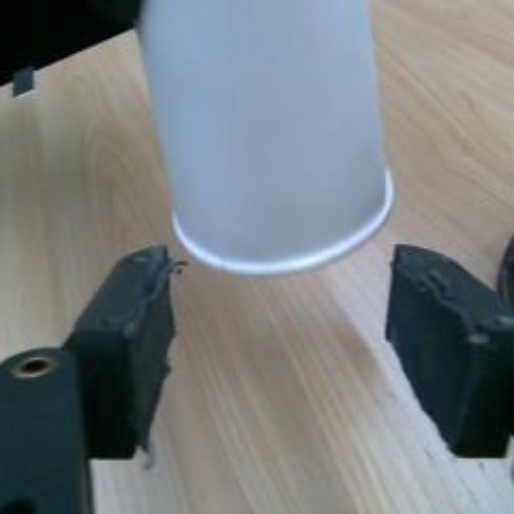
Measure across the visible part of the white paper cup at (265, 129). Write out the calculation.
Actual span ≈ 6.0 cm
Endpoints: (161, 143), (378, 114)
Apparent span = √((378 − 161)² + (143 − 114)²) = 219 px
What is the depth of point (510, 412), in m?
0.07
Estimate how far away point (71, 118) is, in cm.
38.0
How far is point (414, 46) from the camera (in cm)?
33.2
